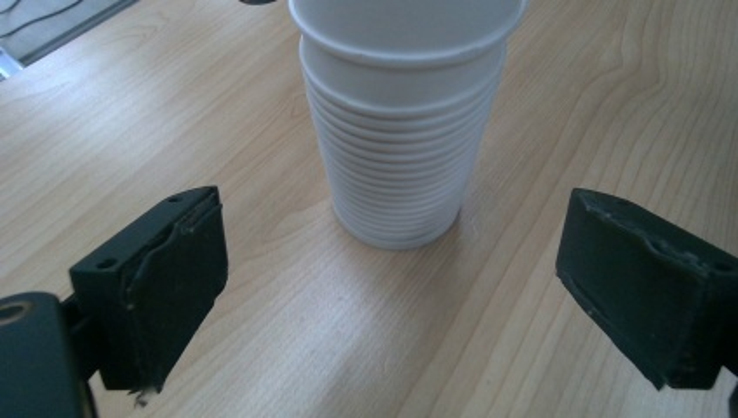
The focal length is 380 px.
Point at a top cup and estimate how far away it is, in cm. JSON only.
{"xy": [380, 32], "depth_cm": 9.8}
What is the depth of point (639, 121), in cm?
23.6
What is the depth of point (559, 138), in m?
0.231
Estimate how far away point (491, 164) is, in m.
0.223
